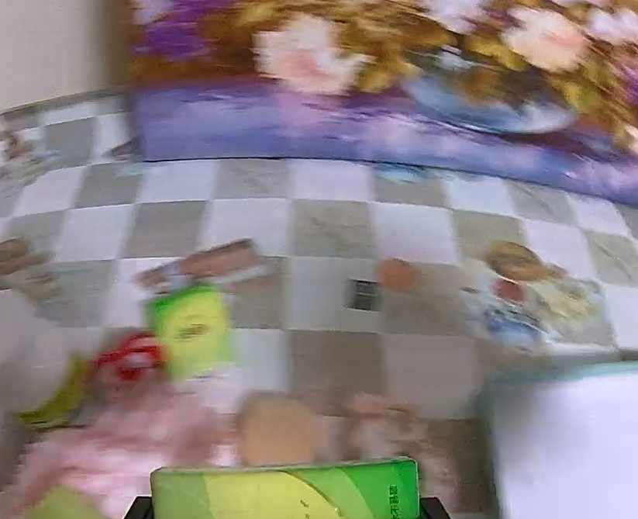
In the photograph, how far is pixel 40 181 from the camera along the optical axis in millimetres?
422

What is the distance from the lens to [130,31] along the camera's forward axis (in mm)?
354

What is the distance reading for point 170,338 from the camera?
29.1cm

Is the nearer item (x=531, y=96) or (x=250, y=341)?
(x=250, y=341)

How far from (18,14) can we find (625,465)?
692mm

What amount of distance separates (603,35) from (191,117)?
1.242 feet

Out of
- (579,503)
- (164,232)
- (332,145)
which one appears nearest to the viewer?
(579,503)

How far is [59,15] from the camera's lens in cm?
40.7

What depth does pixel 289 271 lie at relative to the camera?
0.354 metres

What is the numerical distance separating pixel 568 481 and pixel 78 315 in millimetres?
372

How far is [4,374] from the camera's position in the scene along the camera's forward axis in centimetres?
29.3

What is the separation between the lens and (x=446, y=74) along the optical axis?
382 millimetres

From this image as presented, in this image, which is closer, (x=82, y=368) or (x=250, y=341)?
(x=82, y=368)

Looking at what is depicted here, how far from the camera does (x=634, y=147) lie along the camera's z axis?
403 mm

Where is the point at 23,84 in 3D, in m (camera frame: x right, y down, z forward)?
(-0.330, -0.229, 0.458)

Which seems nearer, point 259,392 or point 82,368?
point 82,368

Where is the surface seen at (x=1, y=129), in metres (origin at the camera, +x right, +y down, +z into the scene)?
(-0.380, -0.189, 0.487)

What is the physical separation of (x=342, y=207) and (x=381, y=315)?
106mm

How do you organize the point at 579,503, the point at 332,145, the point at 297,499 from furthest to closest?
the point at 332,145, the point at 579,503, the point at 297,499

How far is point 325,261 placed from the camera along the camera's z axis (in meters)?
0.361

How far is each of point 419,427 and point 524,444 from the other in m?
0.075

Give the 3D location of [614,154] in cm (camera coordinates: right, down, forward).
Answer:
(29.4, -12.4, 41.0)

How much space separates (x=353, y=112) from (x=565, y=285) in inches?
9.01
